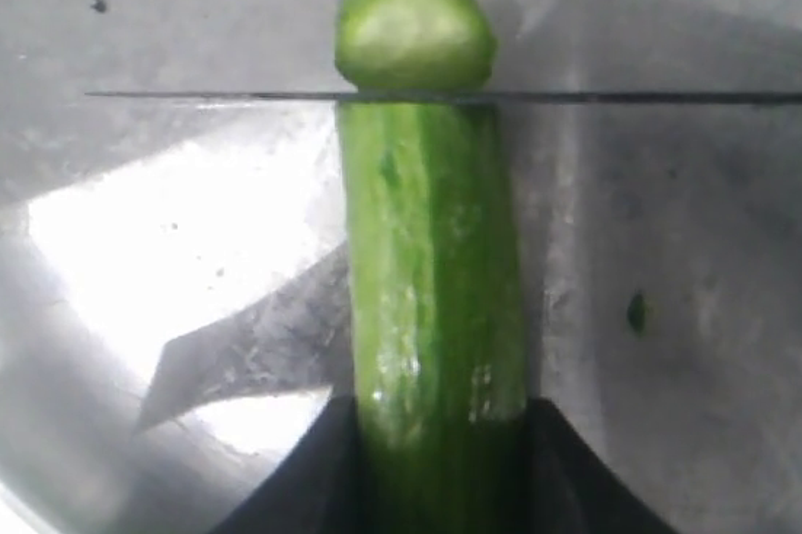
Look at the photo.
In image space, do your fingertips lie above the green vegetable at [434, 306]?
no
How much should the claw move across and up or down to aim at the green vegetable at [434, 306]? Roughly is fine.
left by 0 centimetres / up by 3 centimetres
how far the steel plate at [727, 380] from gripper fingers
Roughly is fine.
approximately 5 centimetres
